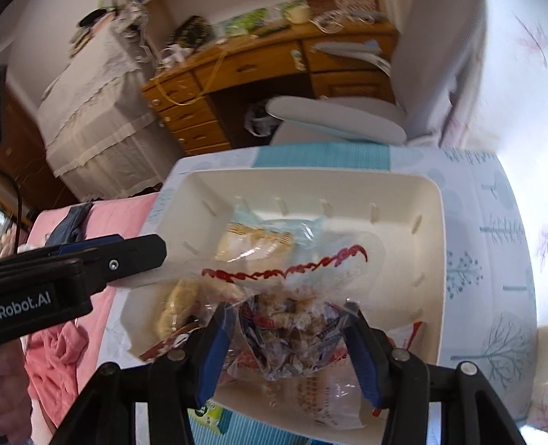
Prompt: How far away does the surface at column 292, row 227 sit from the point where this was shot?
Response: 0.28 m.

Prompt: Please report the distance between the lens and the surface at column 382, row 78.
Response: 0.76 m.

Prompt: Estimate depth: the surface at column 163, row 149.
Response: 1.34 m.

